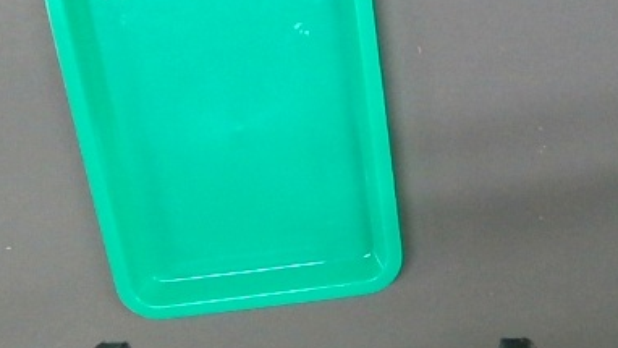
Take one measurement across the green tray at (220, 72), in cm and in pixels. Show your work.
Physical size: about 26.1 cm
Opposite edges: (79, 139), (382, 100)
Size in pixels = sqrt((382 - 79)^2 + (139 - 100)^2) = 305 px
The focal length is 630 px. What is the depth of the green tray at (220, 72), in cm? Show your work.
Distance from the camera = focal length * physical size / size in pixels = 630 * 26.1 / 305 = 53.9 cm
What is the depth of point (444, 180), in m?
0.579
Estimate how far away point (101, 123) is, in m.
0.542
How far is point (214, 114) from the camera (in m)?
0.559
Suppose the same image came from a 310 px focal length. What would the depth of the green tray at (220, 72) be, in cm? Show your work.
Distance from the camera = focal length * physical size / size in pixels = 310 * 26.1 / 305 = 26.5 cm
